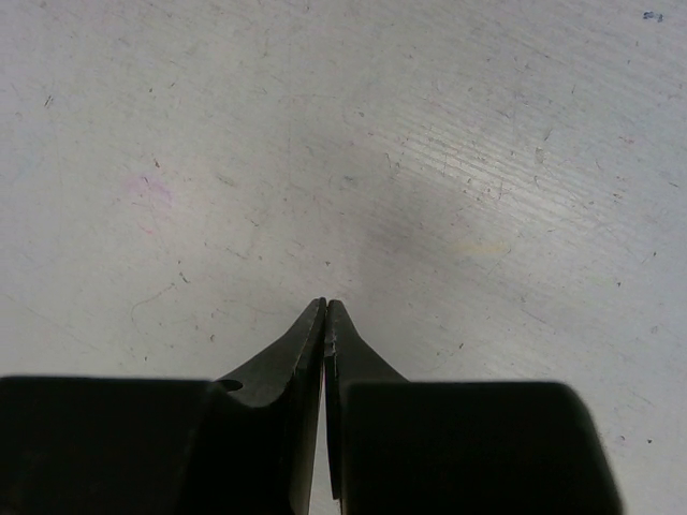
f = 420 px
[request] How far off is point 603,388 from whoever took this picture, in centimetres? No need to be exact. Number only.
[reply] 18
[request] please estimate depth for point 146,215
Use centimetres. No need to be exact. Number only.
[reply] 21
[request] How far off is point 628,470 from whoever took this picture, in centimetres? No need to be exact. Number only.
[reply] 18
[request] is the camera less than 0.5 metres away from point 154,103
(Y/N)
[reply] Y
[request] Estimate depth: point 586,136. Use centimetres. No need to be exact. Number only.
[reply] 17
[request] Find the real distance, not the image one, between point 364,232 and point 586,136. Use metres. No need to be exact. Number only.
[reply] 0.10
